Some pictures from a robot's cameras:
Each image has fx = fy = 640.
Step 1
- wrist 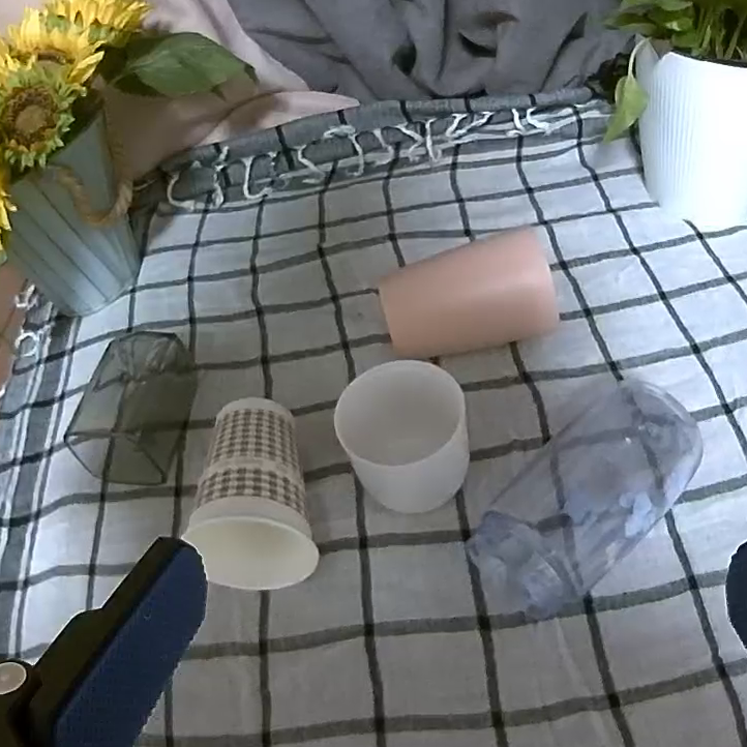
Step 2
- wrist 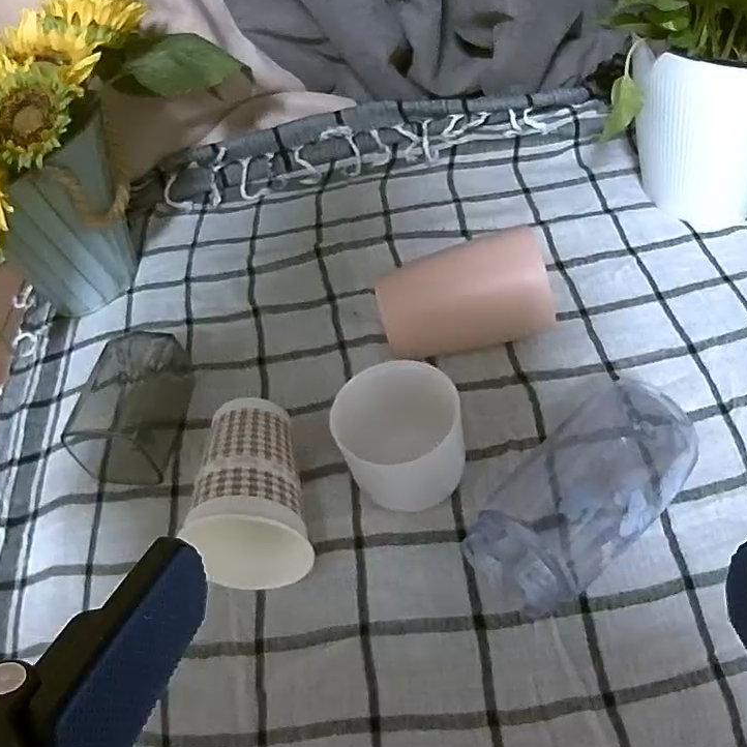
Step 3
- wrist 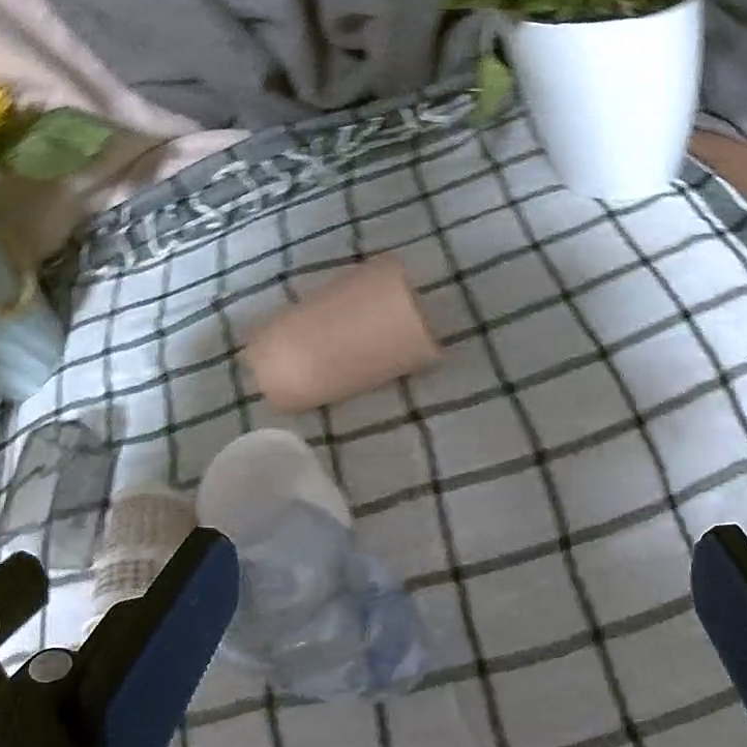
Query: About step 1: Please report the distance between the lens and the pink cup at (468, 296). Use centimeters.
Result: The camera is 40.2 centimetres from the pink cup at (468, 296).
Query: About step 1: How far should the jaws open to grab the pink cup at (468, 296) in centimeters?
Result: Maybe 6.9 centimetres.
